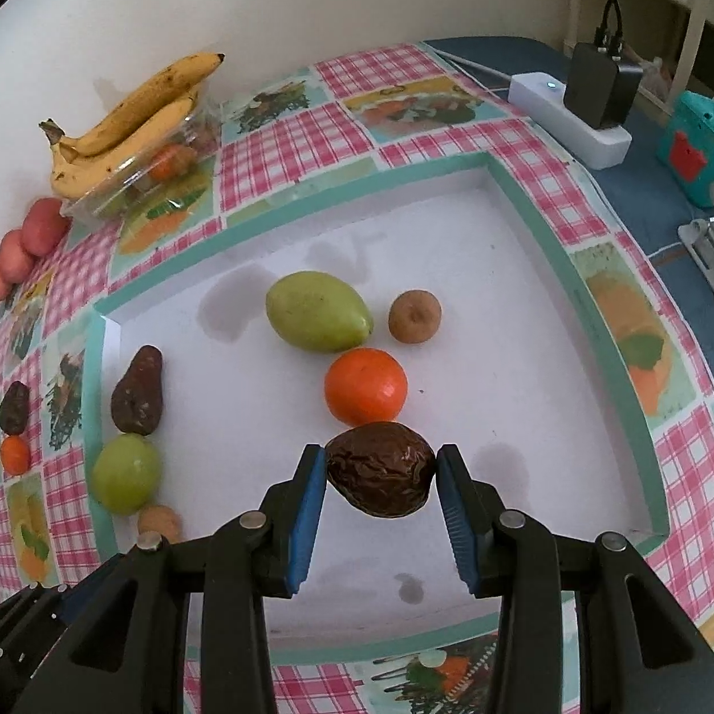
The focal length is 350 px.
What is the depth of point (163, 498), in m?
0.169
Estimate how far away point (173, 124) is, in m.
0.222
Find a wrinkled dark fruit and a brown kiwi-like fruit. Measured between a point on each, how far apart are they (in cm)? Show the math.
Wrinkled dark fruit: at (380, 469), depth ≈ 10.6 cm
Brown kiwi-like fruit: at (415, 315), depth ≈ 15.7 cm
Gap across the image ≈ 5.7 cm
Depth gap = 15.7 − 10.6 = 5.1 cm
Distance = √(gap across the image² + depth gap²) = √(5.7² + 5.1²) = 7.6 cm
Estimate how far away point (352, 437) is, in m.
0.116
